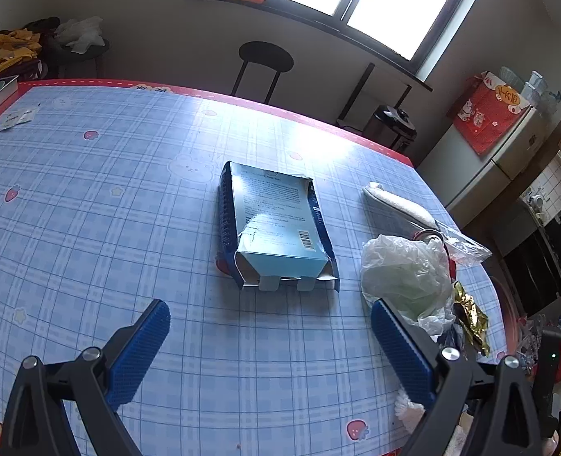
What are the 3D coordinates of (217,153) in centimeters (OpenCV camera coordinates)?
(-9.6, -11.4, 36.8)

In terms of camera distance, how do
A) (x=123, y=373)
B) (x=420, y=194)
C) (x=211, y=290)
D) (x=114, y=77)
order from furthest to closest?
(x=114, y=77), (x=420, y=194), (x=211, y=290), (x=123, y=373)

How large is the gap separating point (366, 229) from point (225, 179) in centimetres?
23.2

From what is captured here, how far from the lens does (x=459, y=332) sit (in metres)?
0.273

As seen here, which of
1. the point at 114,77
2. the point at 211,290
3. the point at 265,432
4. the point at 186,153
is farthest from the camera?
the point at 114,77

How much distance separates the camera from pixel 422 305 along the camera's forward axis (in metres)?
0.273

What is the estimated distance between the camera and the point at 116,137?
1.031ft

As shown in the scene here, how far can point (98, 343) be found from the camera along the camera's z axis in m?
0.163

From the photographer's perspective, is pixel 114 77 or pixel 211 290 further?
pixel 114 77

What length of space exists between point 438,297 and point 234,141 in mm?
387

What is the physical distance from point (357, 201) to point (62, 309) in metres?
0.447

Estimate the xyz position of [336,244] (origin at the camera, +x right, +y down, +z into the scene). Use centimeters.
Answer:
(7.8, 2.2, 34.3)

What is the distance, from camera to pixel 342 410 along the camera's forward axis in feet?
0.675

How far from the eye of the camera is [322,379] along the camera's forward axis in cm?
22.1

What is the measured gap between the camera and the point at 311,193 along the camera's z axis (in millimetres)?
354

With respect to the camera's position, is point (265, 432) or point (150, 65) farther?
point (150, 65)

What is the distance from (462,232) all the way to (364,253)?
2061 millimetres

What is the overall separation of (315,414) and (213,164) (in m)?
0.343

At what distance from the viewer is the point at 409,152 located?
5.887ft

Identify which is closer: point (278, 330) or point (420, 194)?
point (278, 330)

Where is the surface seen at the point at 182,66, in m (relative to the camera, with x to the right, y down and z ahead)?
(-0.472, -0.800, 0.988)

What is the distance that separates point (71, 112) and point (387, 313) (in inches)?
21.31

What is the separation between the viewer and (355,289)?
30.6 cm
